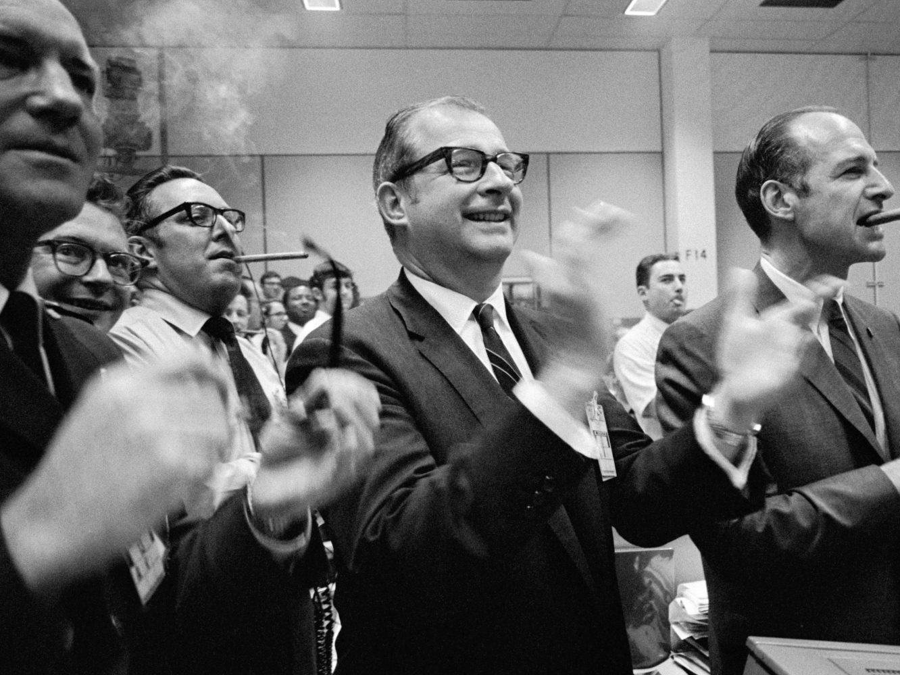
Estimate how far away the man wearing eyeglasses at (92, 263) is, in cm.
171.3
